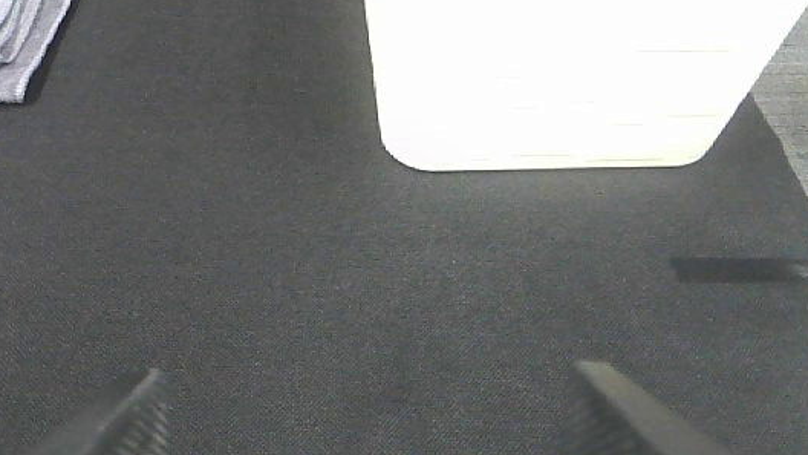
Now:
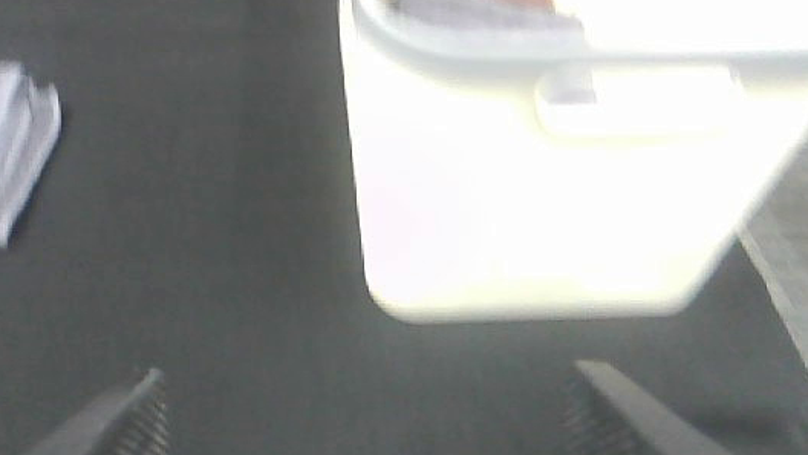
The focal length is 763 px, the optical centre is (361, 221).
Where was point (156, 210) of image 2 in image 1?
[170, 73]
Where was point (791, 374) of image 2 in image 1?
[804, 223]
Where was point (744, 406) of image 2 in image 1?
[755, 251]
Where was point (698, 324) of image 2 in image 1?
[711, 178]
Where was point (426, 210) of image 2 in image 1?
[441, 41]
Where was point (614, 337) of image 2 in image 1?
[627, 190]
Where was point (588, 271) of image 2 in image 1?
[602, 117]
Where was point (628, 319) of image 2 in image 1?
[641, 173]
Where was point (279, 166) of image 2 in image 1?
[292, 34]
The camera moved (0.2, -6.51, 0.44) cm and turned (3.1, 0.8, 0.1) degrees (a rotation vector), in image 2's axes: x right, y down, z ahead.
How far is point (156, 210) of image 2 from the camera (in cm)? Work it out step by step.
Same point in image 1: (170, 73)
Lens distortion: small
Corrected for the turn = (170, 73) rotated by (-3.1, -0.8, -0.1) degrees = (160, 115)
Disparity in y = 115 - 210 = -95 px
Pixels from centre = 115 - 221 = -106 px
Depth = (focal length * move down - pixels from centre * move ahead) / disparity = (763 * (-6.51) - (-106) * 0.44) / (-95) = (-4967.13 - (-46.64)) / (-95) = -4920.49 / (-95) = 51.8 cm
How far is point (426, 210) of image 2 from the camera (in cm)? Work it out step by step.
Same point in image 1: (441, 41)
Lens distortion: small
Corrected for the turn = (441, 41) rotated by (-3.1, -0.8, -0.1) degrees = (429, 84)
Disparity in y = 84 - 210 = -126 px
Pixels from centre = 84 - 221 = -137 px
Depth = (focal length * move down - pixels from centre * move ahead) / disparity = (763 * (-6.51) - (-137) * 0.44) / (-126) = (-4967.13 - (-60.28)) / (-126) = -4906.85 / (-126) = 38.9 cm
